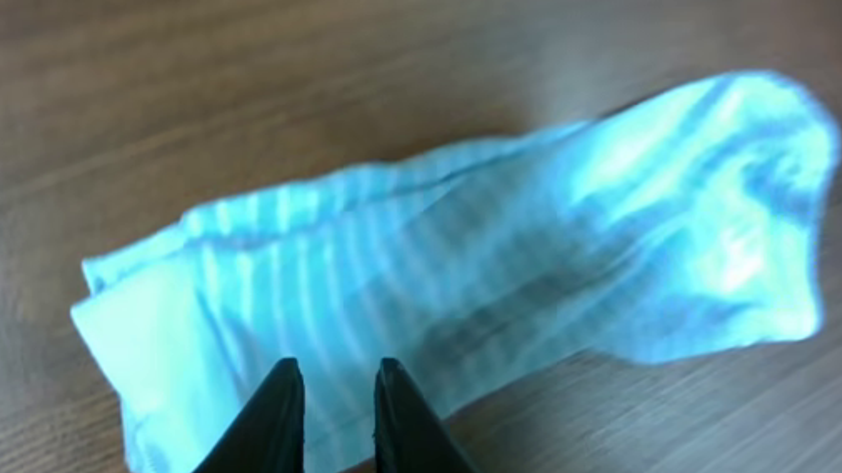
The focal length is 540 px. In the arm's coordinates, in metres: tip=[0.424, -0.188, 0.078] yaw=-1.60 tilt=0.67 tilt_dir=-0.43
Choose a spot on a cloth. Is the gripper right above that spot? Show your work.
Cloth: pixel (607, 235)
Where the gripper would land: (265, 335)
Error right in the image ~ 0.138 m
Error up in the image ~ 0.036 m
Image right, in the arm's axes = (cos(yaw), sin(yaw)) = (cos(-1.60), sin(-1.60)) = (-0.029, -1.000)
Image up, in the arm's axes = (-sin(yaw), cos(yaw)) = (1.000, -0.029)
Move = error right * image right + error up * image up = 0.138 * (-0.029, -1.000) + 0.036 * (1.000, -0.029) = (0.032, -0.139) m
Target = tip + move = (0.424, -0.188) + (0.032, -0.139) = (0.456, -0.327) m
Length of the move = sqrt(0.032**2 + (-0.139)**2) = 0.143 m
Lined up (within 0.02 m)? 0.143 >= 0.02, so no
